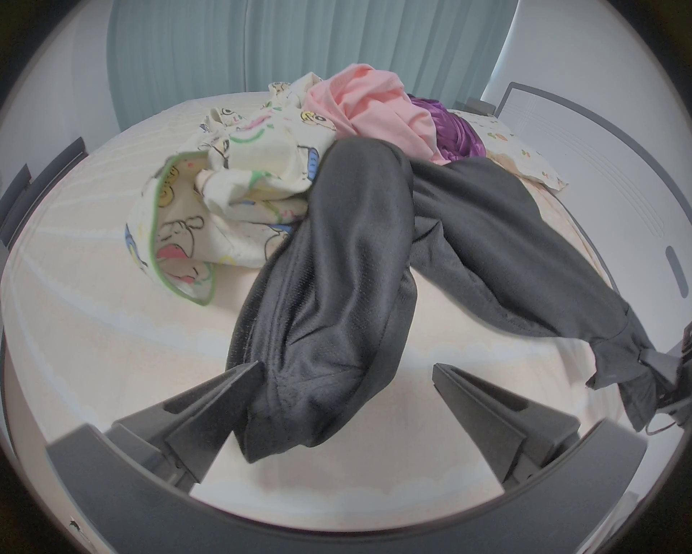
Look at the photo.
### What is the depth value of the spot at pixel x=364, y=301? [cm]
9.0

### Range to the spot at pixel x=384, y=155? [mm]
111

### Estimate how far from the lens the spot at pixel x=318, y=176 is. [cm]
9.9

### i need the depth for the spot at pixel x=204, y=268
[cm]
9.1

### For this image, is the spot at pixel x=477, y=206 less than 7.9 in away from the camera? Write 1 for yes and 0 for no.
1

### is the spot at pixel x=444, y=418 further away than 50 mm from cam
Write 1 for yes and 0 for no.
1

